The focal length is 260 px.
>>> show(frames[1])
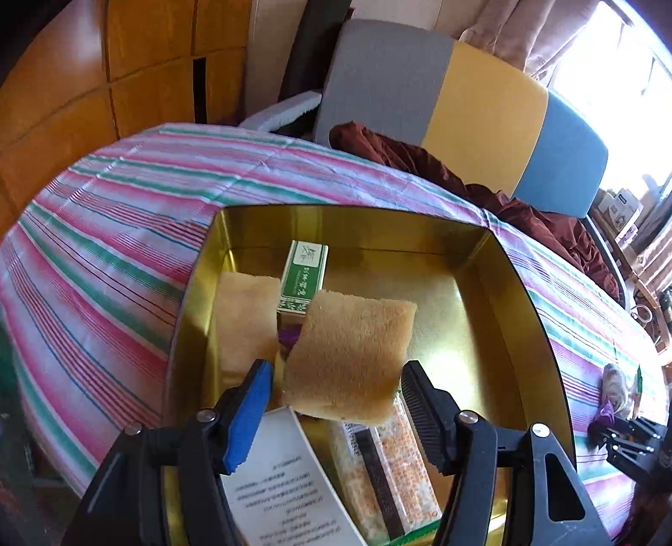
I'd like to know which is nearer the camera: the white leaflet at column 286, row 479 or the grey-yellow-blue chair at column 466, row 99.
the white leaflet
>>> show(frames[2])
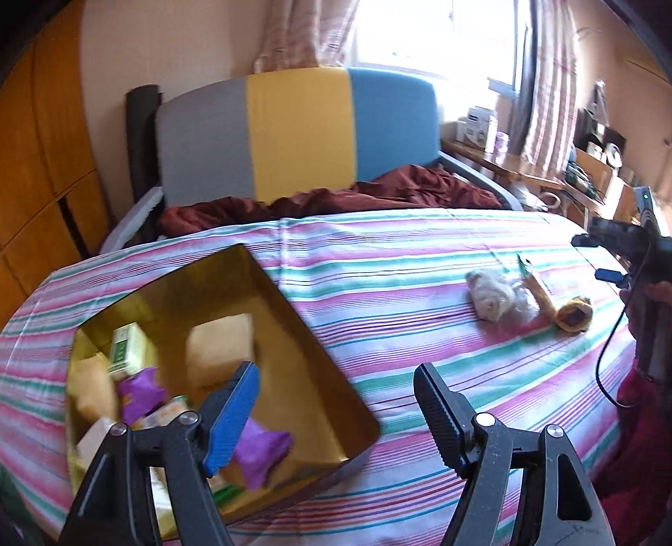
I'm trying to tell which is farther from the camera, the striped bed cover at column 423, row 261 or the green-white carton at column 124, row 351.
the striped bed cover
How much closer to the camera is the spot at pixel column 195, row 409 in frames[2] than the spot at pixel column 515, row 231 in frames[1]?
166 mm
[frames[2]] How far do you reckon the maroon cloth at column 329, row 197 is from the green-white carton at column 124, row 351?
roughly 430 mm
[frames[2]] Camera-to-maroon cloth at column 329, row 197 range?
roughly 498 mm
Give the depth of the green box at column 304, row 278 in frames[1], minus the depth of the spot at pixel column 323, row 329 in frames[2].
-90 mm
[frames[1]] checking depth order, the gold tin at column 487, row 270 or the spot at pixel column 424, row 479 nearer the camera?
the spot at pixel column 424, row 479
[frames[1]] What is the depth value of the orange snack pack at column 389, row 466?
roughly 120 mm
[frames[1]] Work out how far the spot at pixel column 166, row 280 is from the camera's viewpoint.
roughly 213 mm
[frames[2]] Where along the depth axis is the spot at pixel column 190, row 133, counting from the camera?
roughly 775 mm
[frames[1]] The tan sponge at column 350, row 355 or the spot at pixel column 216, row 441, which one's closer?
the spot at pixel column 216, row 441
